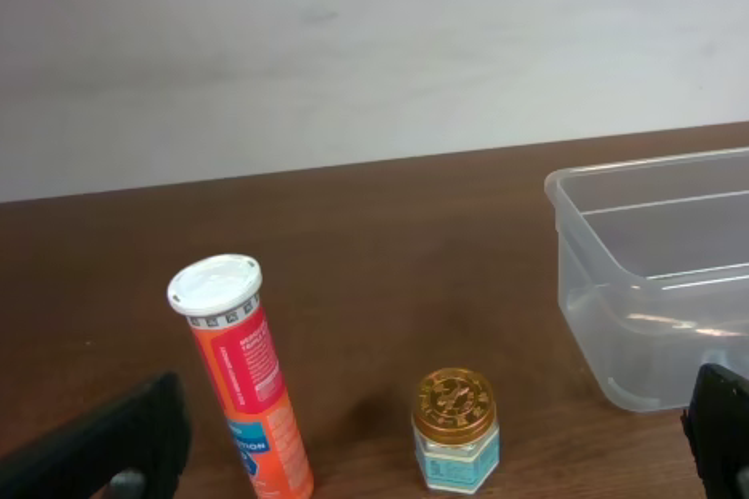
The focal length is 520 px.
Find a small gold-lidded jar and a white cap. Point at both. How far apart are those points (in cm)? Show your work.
Small gold-lidded jar: pixel (453, 403), depth ≈ 24.3 cm
White cap: pixel (215, 283), depth ≈ 19.7 cm
Offset in the image plane ≈ 11.1 cm
Depth offset = 24.3 − 19.7 = 4.6 cm
Distance = √(offset in the image plane² + depth offset²) = √(11.1² + 4.6²) = 12.0 cm
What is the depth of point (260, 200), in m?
0.557
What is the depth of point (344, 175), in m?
0.602
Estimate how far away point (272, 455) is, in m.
0.232
